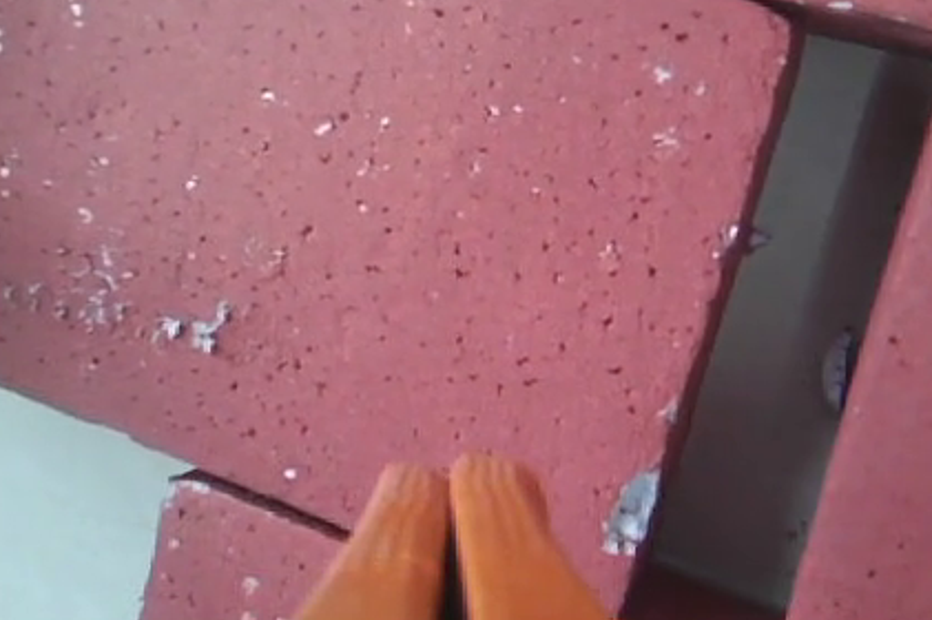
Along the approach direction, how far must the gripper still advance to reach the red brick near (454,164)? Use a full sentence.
In the pointing direction, the distance still to close between the jaws and the red brick near (454,164) is 10 cm.
